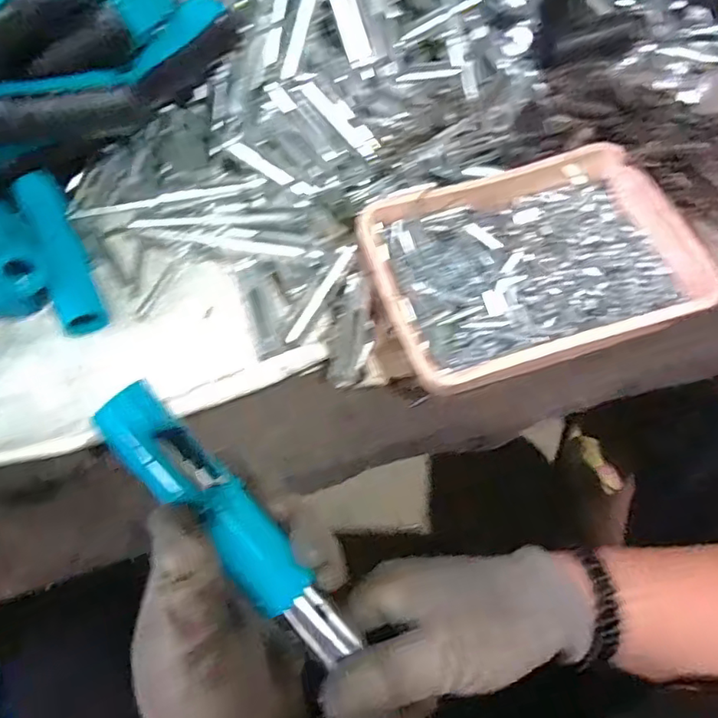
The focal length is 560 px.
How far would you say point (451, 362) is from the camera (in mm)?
336

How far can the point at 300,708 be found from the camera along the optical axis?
255mm

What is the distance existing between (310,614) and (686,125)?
1.498 ft

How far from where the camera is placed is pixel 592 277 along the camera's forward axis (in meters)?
0.379

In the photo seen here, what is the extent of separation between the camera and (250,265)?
38.6 cm

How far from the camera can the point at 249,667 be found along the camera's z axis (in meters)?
0.234

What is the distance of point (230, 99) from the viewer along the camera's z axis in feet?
1.373

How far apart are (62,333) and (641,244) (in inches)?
15.62

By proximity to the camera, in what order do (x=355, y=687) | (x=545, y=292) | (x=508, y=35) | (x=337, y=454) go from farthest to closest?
(x=508, y=35) → (x=545, y=292) → (x=337, y=454) → (x=355, y=687)

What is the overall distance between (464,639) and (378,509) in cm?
64.3

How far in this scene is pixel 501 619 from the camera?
0.850 ft

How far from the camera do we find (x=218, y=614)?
9.12 inches

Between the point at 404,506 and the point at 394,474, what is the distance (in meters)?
0.050

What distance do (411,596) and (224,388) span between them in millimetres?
165

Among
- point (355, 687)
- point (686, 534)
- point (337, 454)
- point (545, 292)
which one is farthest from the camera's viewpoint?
point (686, 534)

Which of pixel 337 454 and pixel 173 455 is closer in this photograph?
pixel 173 455

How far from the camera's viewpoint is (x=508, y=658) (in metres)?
0.257

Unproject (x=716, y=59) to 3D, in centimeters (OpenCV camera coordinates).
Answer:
(31.3, -26.3, 49.1)

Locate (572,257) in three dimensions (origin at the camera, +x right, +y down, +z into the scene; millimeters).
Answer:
(148, -71, 388)

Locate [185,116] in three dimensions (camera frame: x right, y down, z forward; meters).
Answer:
(-0.133, -0.187, 0.419)

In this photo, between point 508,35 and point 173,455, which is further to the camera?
point 508,35

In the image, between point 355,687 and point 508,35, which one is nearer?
point 355,687

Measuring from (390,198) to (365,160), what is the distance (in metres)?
0.055
